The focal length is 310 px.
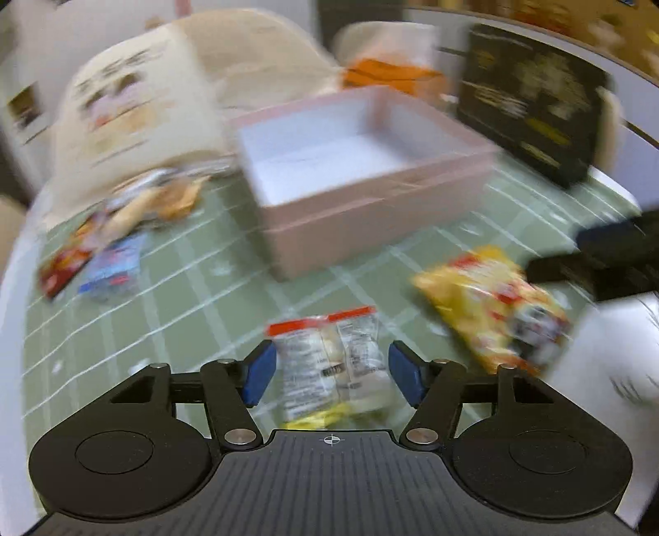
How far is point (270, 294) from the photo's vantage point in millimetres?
226

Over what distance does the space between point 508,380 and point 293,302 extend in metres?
0.162

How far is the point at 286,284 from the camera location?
0.757 feet

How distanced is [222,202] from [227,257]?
0.284ft

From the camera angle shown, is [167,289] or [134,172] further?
[134,172]

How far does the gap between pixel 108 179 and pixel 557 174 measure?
2.025ft

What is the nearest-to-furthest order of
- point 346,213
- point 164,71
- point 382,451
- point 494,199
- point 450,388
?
point 382,451, point 450,388, point 346,213, point 494,199, point 164,71

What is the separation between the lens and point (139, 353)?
199mm

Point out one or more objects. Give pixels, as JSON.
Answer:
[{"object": "clear snack pack", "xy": [333, 365]}]

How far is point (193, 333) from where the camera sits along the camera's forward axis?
209 millimetres

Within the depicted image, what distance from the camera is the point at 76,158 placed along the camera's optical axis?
34.6 cm

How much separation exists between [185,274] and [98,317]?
100mm

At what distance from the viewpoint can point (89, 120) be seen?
0.331 m

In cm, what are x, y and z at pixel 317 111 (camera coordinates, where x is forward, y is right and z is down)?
(33.6, -1.5, -19.4)

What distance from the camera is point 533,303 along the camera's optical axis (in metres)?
0.168

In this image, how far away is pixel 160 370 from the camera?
83 millimetres

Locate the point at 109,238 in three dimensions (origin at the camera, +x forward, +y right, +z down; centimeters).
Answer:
(26.6, -23.5, -3.6)

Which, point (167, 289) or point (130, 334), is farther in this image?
point (167, 289)
